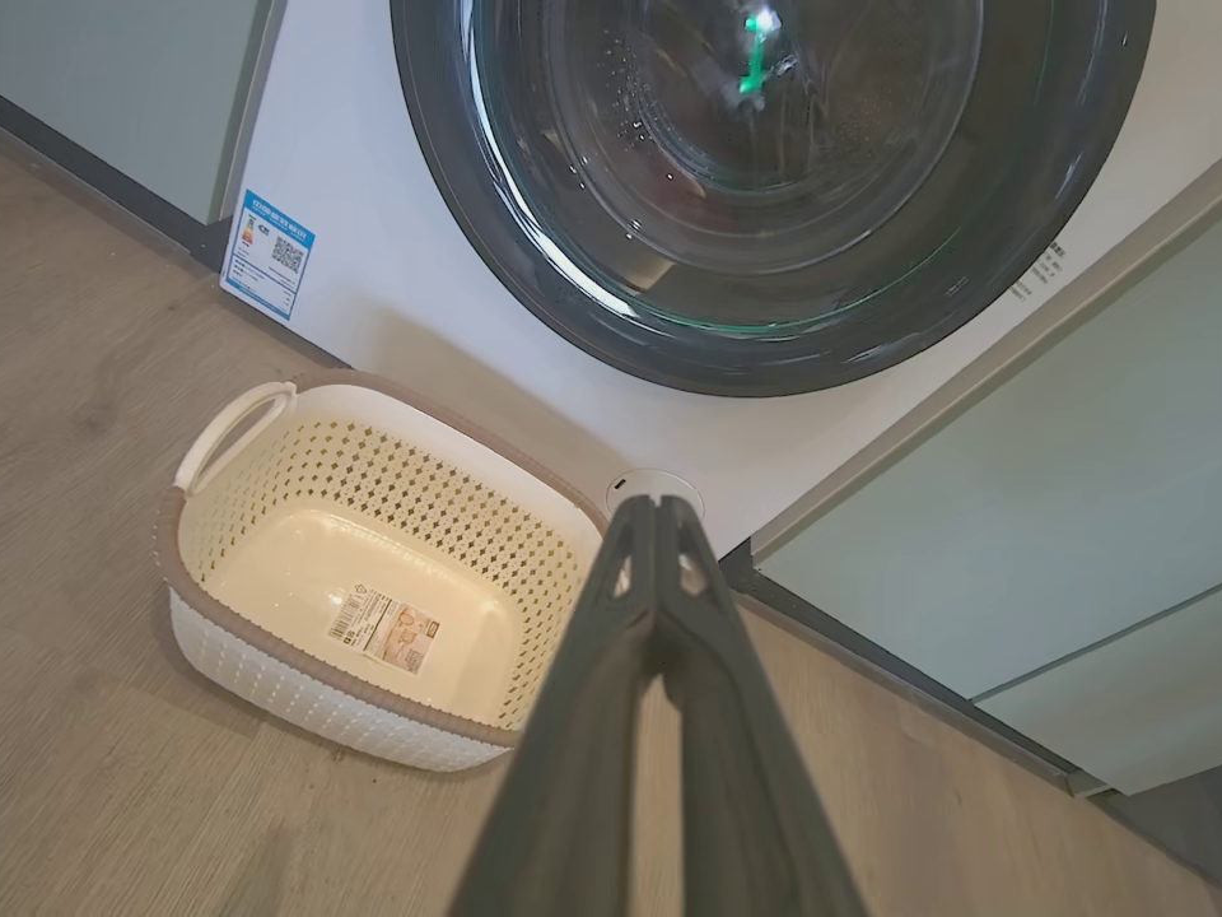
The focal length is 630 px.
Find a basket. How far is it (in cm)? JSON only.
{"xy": [374, 545], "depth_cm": 57.5}
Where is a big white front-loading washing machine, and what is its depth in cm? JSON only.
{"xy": [668, 220], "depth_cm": 52.2}
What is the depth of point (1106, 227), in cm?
46.4
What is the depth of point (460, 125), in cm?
46.9
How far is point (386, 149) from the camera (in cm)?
50.9
